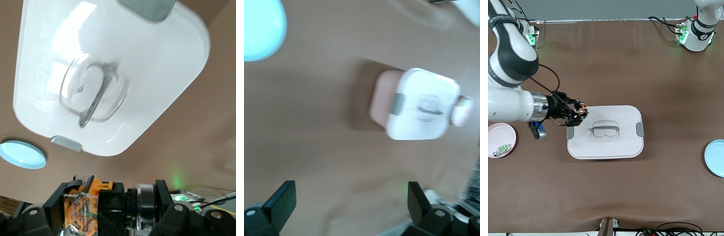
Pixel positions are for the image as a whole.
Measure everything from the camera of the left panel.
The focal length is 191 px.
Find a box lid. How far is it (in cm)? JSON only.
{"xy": [128, 64], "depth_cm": 26.0}
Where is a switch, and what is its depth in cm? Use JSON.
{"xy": [89, 202], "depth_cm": 12.9}
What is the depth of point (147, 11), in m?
0.204
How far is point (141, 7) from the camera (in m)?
0.202
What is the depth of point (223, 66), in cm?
41.7
